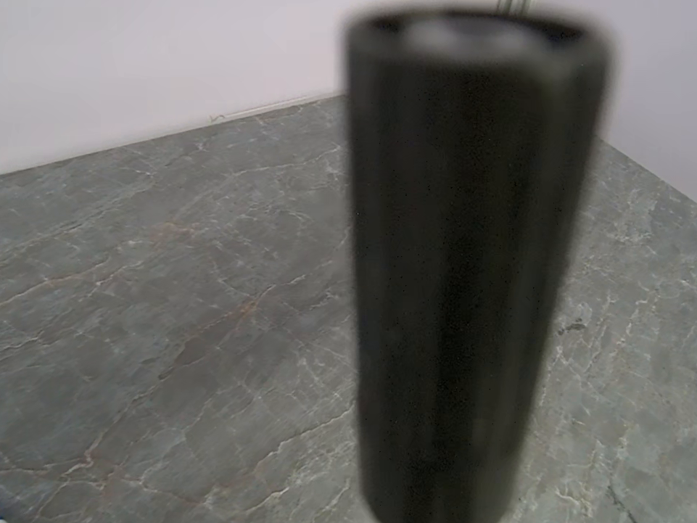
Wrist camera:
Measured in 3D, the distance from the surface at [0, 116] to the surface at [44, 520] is 12.1 inches.
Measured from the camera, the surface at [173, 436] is 11.0 inches away.
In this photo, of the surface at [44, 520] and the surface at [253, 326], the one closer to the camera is the surface at [44, 520].
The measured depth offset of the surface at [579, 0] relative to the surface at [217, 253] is 9.2 inches.
